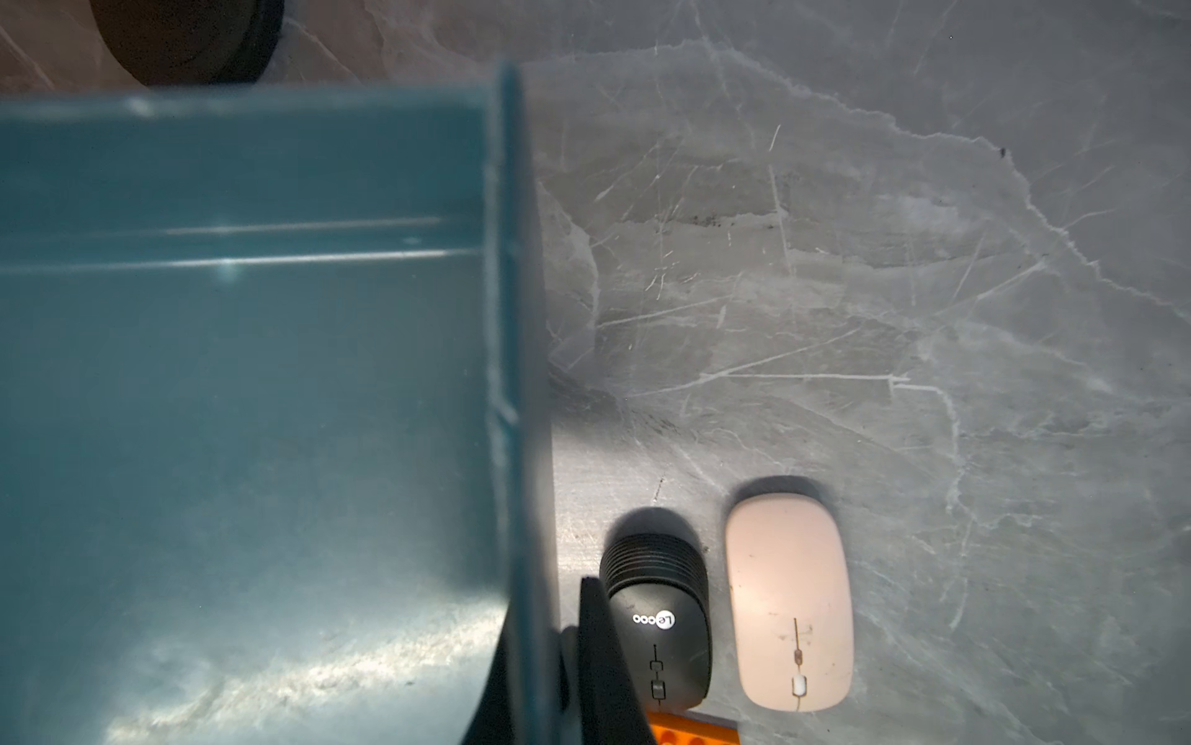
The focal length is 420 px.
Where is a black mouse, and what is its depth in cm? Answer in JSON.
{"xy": [651, 567], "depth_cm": 21.4}
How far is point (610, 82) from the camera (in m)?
0.21
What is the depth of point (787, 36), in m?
0.20
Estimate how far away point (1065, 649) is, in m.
0.21
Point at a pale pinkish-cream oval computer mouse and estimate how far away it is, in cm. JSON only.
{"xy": [788, 570], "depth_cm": 20.7}
